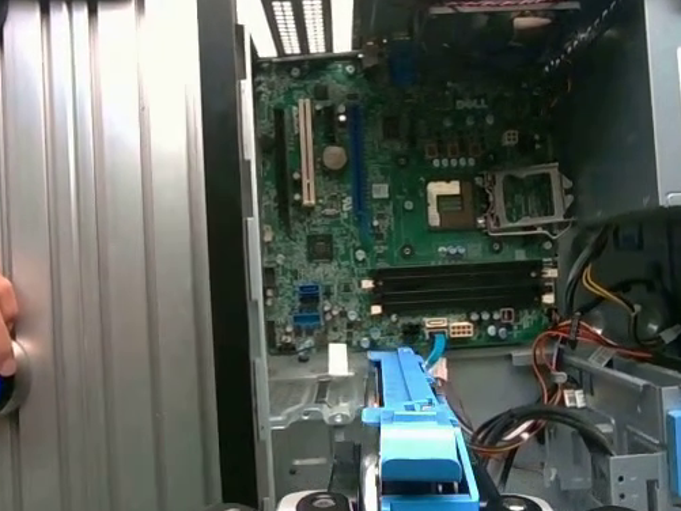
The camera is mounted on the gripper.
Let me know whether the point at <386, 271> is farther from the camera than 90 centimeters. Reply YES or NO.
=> NO
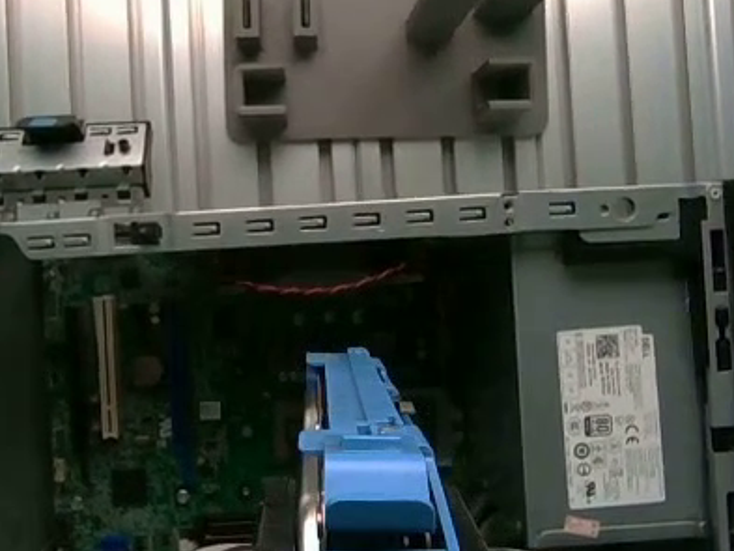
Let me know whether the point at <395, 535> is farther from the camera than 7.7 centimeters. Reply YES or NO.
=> YES
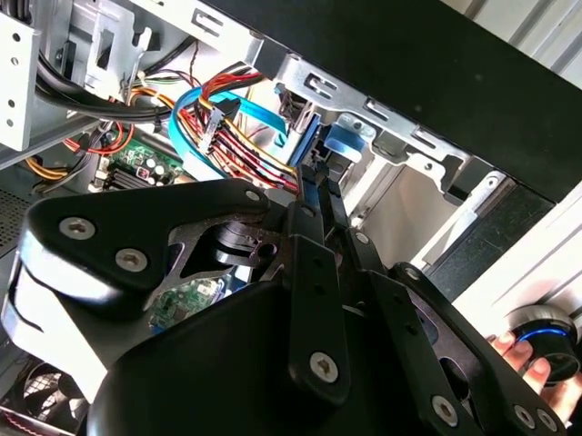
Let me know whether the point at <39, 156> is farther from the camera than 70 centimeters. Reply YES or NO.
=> NO
